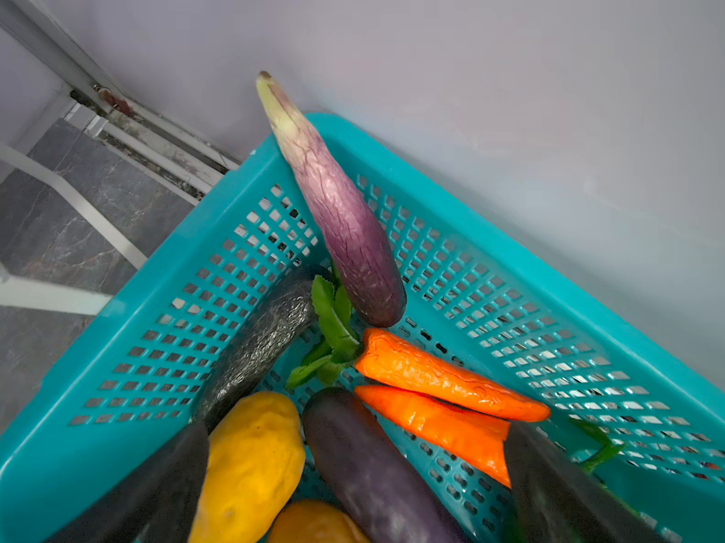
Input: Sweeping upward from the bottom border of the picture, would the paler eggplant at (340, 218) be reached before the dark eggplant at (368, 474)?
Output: No
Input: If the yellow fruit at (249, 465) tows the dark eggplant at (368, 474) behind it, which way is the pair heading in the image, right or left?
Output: Left
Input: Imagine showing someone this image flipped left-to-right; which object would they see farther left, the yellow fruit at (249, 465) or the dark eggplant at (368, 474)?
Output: The dark eggplant
